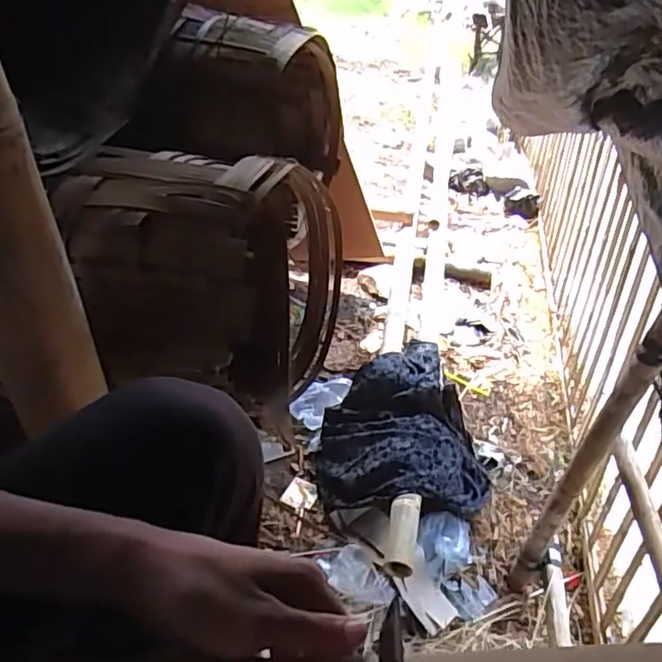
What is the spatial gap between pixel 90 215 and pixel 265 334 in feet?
1.023

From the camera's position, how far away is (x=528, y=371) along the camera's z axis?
181.3 cm

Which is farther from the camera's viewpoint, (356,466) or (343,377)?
(343,377)

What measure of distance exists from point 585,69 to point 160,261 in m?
0.750

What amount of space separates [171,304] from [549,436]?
49.84 inches

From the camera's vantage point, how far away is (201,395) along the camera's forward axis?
392mm

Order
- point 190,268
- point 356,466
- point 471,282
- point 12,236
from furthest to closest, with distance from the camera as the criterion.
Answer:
1. point 471,282
2. point 356,466
3. point 190,268
4. point 12,236

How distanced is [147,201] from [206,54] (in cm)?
36.3

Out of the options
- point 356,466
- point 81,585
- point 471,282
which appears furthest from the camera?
point 471,282

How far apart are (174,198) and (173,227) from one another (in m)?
0.034

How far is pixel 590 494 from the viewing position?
1375mm

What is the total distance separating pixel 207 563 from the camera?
11.51 inches

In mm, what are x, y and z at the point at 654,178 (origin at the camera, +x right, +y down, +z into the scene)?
(664, -311, 1109)

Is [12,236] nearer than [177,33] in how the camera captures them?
Yes

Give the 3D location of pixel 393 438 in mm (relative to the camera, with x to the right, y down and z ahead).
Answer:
(154, 252, 1340)

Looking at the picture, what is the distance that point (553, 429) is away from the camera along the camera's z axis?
1.600m

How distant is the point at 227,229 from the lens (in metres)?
0.665

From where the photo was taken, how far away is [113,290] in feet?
2.150

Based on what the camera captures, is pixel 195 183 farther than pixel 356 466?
No

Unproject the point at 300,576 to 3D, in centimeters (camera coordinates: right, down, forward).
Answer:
(-1.3, 12.8, 30.5)

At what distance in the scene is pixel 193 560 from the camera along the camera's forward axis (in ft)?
0.960

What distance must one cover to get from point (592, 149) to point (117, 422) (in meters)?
1.873

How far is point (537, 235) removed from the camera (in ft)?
8.358
